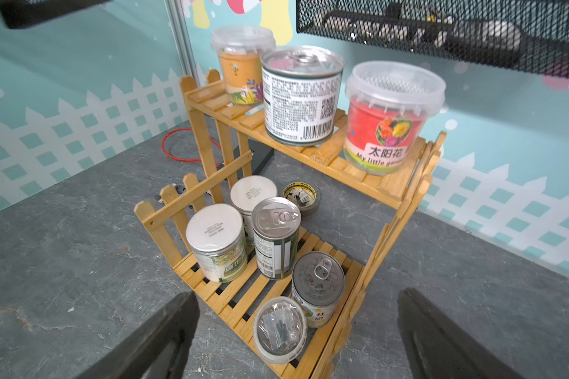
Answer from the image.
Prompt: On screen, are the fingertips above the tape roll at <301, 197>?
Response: No

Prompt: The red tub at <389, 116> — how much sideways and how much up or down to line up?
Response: Right by 6.3 centimetres and up by 6.2 centimetres

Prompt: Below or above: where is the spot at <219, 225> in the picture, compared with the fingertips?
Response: Above

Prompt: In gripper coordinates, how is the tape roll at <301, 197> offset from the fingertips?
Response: Right by 0.8 centimetres, down by 17.7 centimetres and forward by 40.6 centimetres

